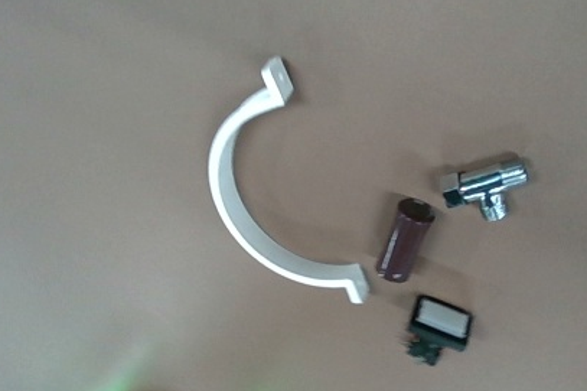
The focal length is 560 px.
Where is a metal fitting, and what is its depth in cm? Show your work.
Position in the image: (483, 188)
Endpoints: (446, 203), (526, 184)
Size in the image = sqrt((526 - 446)^2 + (203 - 184)^2) = 82 px
Actual size ≈ 5.6 cm
Depth = focal length * actual size / size in the image = 560 * 5.6 / 82 = 38.2 cm
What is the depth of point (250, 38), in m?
0.382
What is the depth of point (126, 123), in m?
0.443
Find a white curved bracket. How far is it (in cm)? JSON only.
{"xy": [307, 271], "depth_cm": 46.3}
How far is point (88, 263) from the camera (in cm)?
54.0
